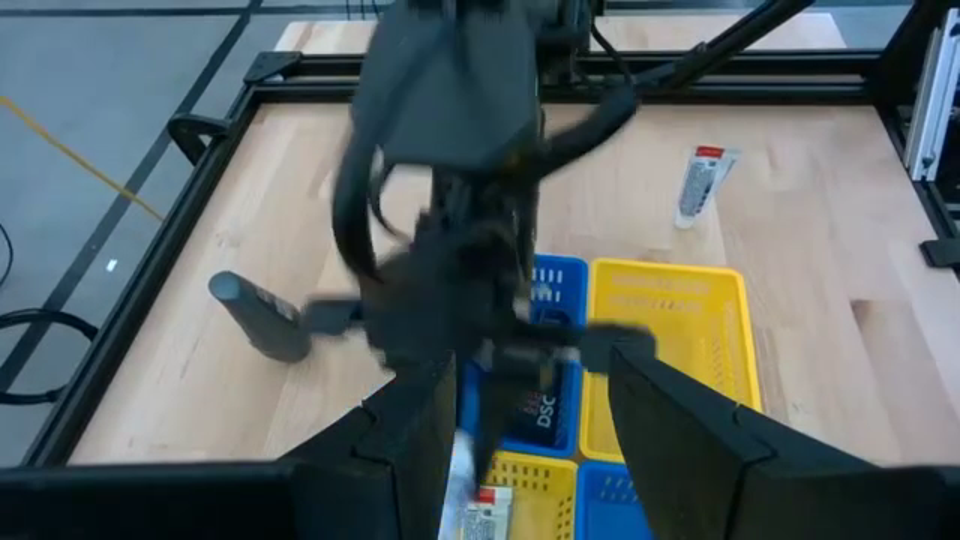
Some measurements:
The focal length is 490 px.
What is the vector from the point where the gripper's fingertips close together to the small pale tube? Camera axes: x forward, y left, z up. Unit: centimetres.
Answer:
27.3, -17.0, 11.0
